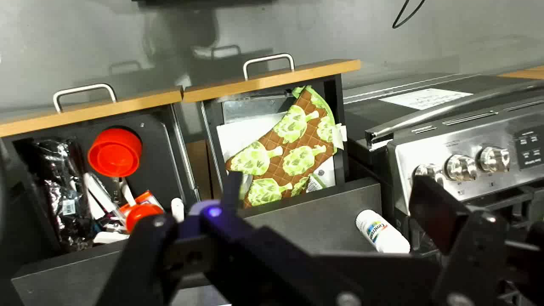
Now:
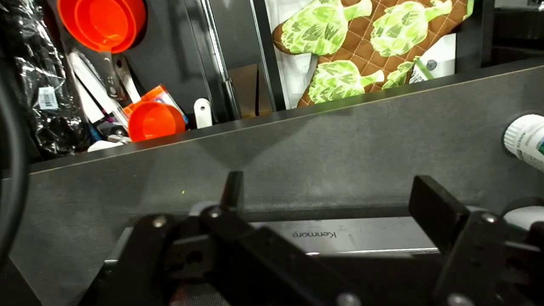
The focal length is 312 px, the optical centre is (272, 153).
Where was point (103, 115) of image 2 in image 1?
[104, 213]
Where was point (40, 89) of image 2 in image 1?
[63, 201]
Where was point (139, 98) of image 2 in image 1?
[134, 203]
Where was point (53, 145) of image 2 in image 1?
[69, 239]
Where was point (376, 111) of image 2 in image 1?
[286, 213]
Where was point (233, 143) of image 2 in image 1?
hidden
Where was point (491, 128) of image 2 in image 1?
[348, 218]
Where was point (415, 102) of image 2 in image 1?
[307, 206]
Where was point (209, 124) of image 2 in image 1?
[181, 215]
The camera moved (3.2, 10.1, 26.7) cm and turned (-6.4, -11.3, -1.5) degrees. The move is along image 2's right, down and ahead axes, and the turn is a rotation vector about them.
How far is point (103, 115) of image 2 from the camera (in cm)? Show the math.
In image 1: (104, 213)
Lens distortion: small
With the camera's turn undone = (104, 213) rotated by (6.4, 11.3, 1.5) degrees = (177, 171)
Parallax in x = 177 − 103 = 74 px
Pixels from centre = 177 − 272 = -95 px
Depth = (focal length × move right − pixels from centre × move ahead) / parallax = (312 × 3.2 − (-95) × 26.7) / 74 = (998.4 − (-2536.5)) / 74 = 3534.9 / 74 = 47.8 cm
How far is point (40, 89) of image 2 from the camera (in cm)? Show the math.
In image 1: (63, 201)
Lens distortion: small
With the camera's turn undone = (63, 201) rotated by (6.4, 11.3, 1.5) degrees = (144, 159)
Parallax in x = 144 − 40 = 104 px
Pixels from centre = 144 − 272 = -128 px
Depth = (focal length × move right − pixels from centre × move ahead) / parallax = (312 × 3.2 − (-128) × 26.7) / 104 = (998.4 − (-3417.6)) / 104 = 4416 / 104 = 42.5 cm
